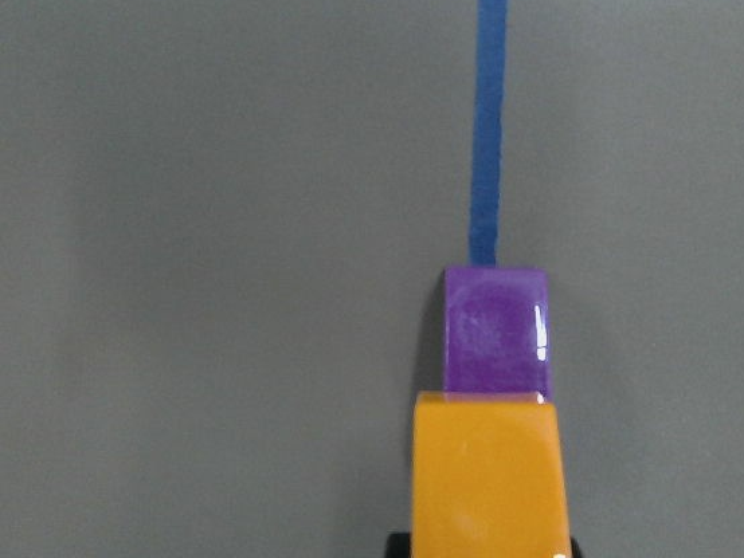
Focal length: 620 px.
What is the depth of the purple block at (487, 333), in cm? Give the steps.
Physical size ≈ 3.0 cm
Endpoints: (446, 333), (545, 333)
Size in pixels = 545 - 446 = 99 px
Depth = focal length × physical size / size in pixels = 620 × 3.0 / 99 = 18.8 cm
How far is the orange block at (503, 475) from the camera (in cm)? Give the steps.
Physical size ≈ 3.3 cm
Endpoints: (414, 475), (562, 475)
Size in pixels = 562 - 414 = 148 px
Depth = focal length × physical size / size in pixels = 620 × 3.3 / 148 = 13.8 cm
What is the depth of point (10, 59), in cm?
21.6
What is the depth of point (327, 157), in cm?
21.4
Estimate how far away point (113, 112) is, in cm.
21.5
